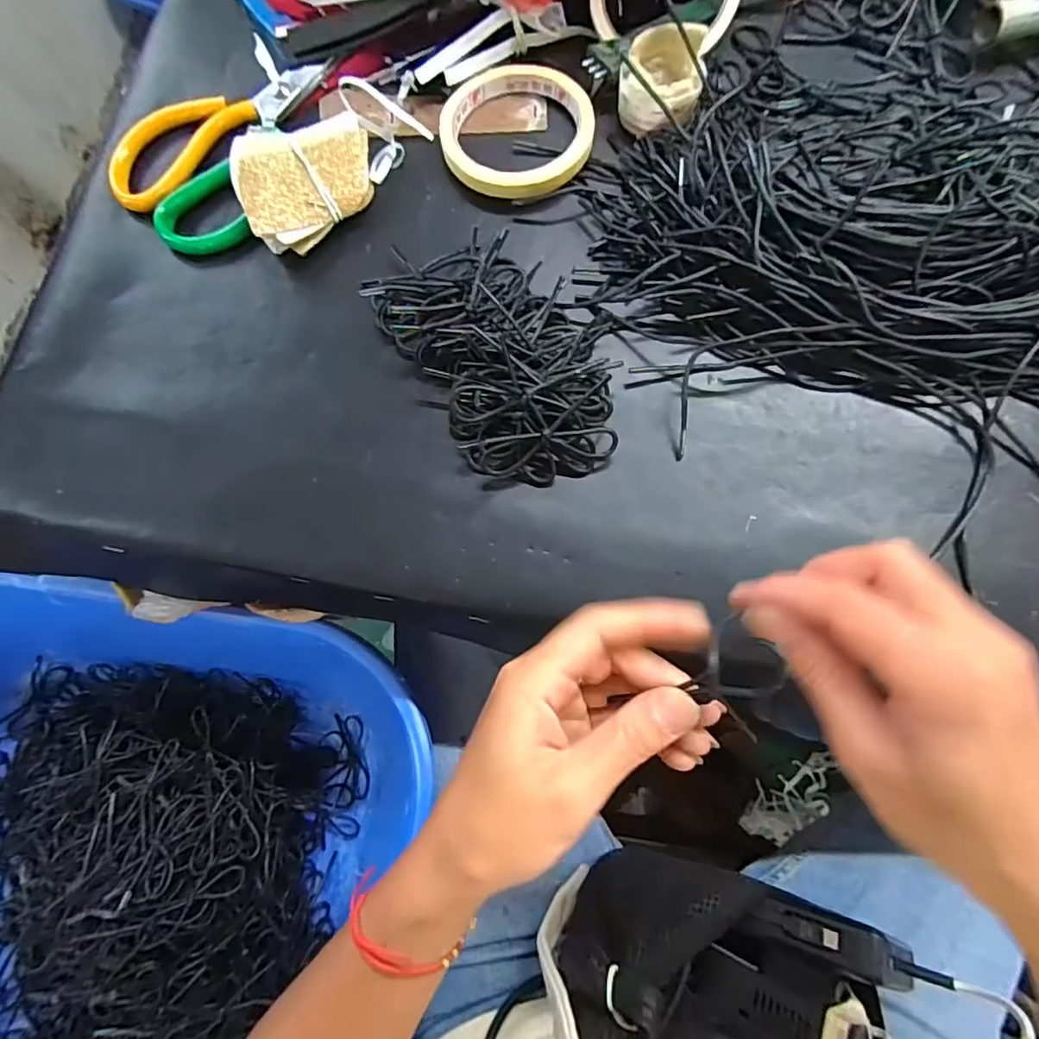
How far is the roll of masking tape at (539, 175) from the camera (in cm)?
33.9
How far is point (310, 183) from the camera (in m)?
0.312
